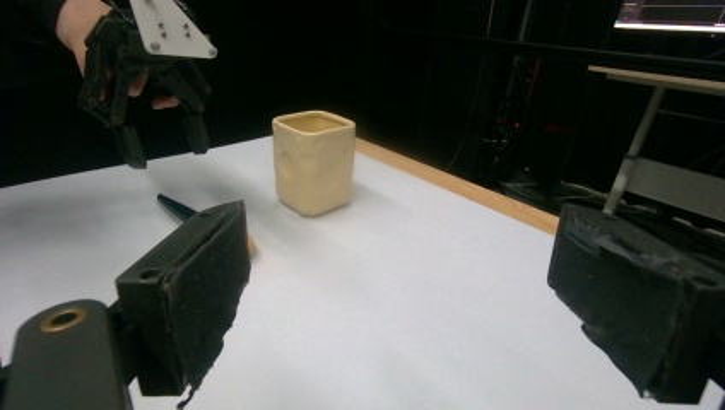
Would the cup make it through a 14 centimetres-wide passage? True or false?
true
How long is the cup please? Answer in centimetres. Round it. Spell it out.
fourteen centimetres
what's the real distance the powder brush handle near (176, 205) to the cup near (313, 159)
Answer in centimetres. Round it. Spell it out.
seventeen centimetres
